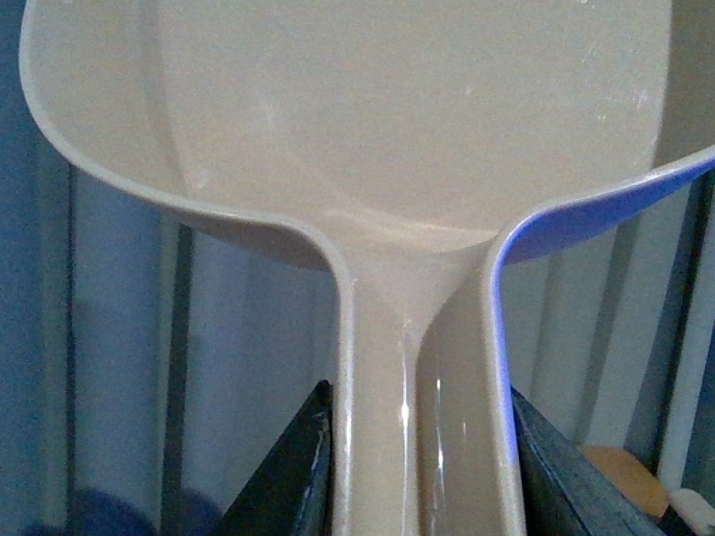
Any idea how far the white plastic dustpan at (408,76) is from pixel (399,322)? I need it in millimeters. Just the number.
109
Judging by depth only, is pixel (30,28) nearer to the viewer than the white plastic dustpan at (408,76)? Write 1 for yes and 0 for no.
1
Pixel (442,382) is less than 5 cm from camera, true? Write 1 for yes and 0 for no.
0
